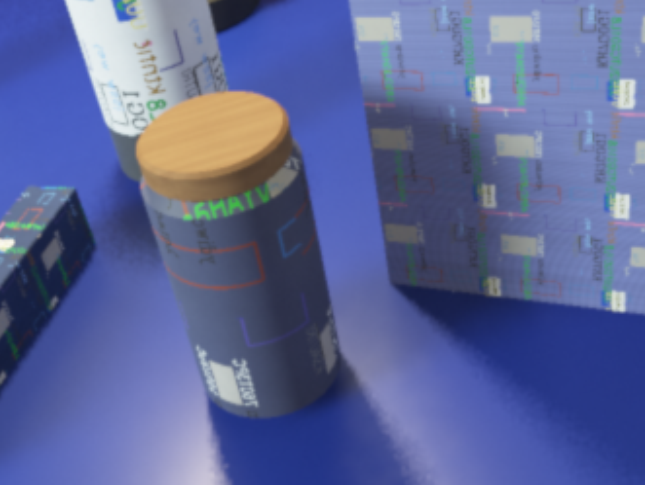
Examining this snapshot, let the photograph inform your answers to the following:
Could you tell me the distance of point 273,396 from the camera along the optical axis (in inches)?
17.41

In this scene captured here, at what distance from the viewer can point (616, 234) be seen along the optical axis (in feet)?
1.483

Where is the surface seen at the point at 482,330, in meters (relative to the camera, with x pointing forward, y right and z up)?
(0.485, 0.079, -0.044)

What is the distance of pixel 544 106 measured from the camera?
420mm

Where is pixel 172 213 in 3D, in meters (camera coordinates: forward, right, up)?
(0.381, -0.062, 0.012)

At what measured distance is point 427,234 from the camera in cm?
48.9

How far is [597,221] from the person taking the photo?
451 mm

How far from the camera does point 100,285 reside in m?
0.556

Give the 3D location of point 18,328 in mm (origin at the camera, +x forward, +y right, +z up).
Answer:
(513, -170, -48)

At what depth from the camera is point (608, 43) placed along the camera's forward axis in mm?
392

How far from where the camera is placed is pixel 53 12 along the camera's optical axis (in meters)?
0.899

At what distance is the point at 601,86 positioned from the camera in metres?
0.405
